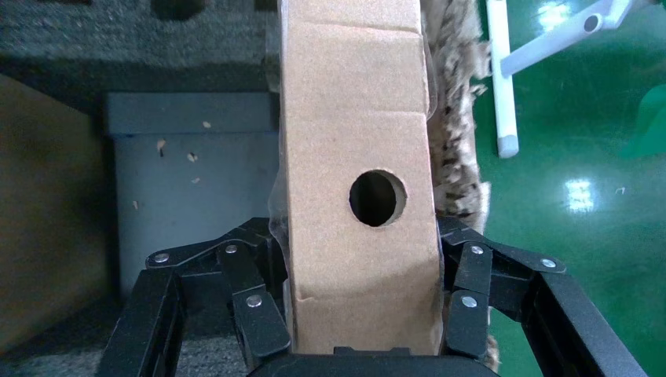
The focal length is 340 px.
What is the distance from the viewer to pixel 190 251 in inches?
4.35

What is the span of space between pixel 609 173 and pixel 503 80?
499 millimetres

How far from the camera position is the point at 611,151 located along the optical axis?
1120 millimetres

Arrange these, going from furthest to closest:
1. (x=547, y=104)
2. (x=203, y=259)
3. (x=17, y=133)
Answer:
(x=547, y=104) > (x=17, y=133) > (x=203, y=259)

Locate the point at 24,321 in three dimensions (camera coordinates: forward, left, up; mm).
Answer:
(268, 245, -102)

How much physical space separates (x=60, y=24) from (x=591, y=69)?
1352 mm

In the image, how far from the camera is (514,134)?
102.2 cm

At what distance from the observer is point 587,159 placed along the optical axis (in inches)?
43.49

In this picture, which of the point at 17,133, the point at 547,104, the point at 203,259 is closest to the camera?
the point at 203,259

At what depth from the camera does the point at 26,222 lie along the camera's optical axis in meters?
0.276

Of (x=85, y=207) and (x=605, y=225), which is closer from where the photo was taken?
(x=85, y=207)

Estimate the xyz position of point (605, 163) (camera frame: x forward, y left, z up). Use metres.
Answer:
(1.117, -0.889, 0.094)

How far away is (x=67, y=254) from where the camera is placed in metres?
0.308

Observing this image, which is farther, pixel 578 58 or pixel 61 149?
pixel 578 58

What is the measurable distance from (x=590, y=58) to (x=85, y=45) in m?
1.343

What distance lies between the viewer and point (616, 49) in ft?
3.612

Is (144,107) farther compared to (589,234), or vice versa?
(589,234)

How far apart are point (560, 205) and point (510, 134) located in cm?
30.3

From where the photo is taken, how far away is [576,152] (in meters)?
1.096

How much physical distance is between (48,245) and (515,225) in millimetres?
1126

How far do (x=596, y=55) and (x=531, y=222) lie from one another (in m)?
0.578

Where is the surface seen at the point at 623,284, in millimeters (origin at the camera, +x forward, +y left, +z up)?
(1161, -989, -317)

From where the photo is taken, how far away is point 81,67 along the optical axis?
0.861 feet
